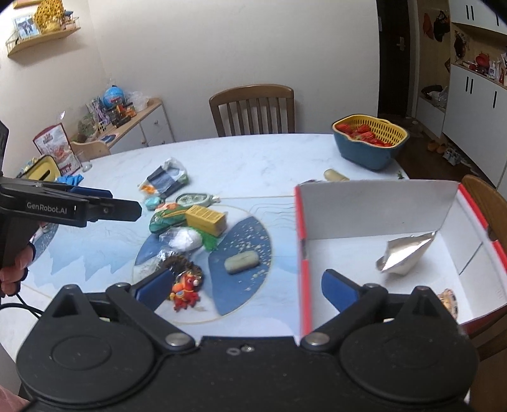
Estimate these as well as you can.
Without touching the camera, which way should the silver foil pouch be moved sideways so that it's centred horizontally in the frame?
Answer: left
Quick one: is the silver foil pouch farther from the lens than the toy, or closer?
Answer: closer
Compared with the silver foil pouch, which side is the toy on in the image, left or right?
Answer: left
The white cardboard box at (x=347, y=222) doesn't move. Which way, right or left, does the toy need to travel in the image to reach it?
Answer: right
